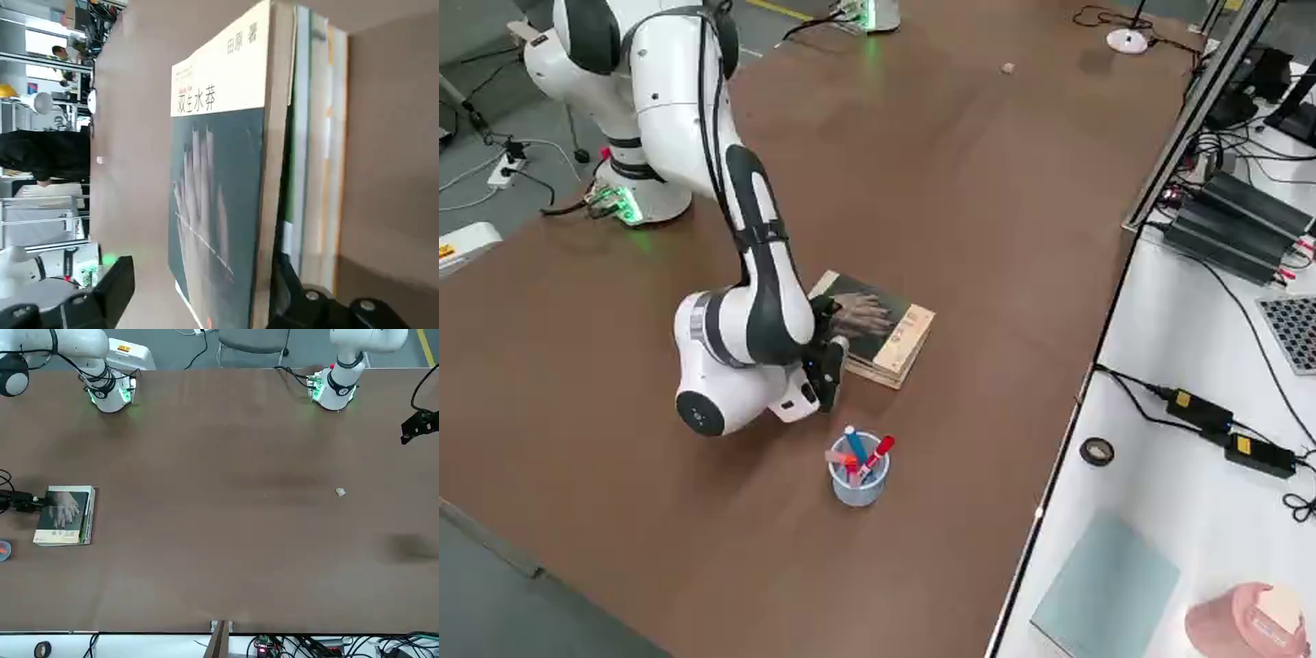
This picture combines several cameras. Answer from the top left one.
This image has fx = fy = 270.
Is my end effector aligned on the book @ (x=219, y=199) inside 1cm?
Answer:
No.
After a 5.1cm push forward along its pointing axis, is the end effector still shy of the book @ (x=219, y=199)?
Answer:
No.
